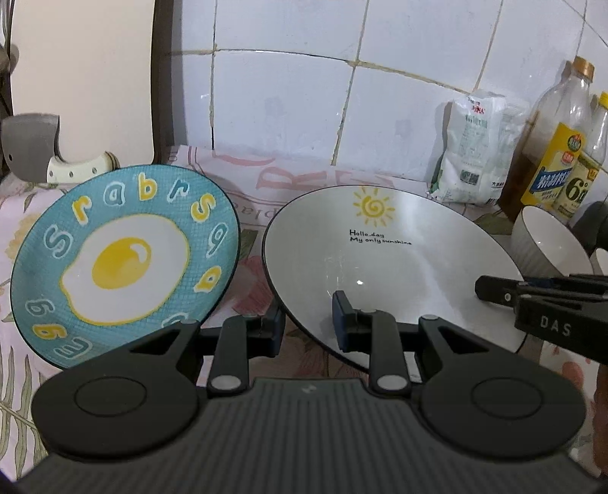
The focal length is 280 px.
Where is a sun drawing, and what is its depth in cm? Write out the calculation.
Position in the image: (376, 209)
Endpoints: (357, 191), (387, 220)
Span in pixels = √((387 - 357)² + (220 - 191)²) = 42 px
True span ≈ 3.8 cm
Depth = focal length · true span / span in pixels = 280 · 3.8 / 42 = 25.3 cm
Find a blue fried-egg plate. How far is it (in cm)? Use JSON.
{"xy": [136, 252], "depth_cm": 19.8}
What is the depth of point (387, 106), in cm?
29.3
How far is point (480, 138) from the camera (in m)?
0.264
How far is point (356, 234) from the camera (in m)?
0.238
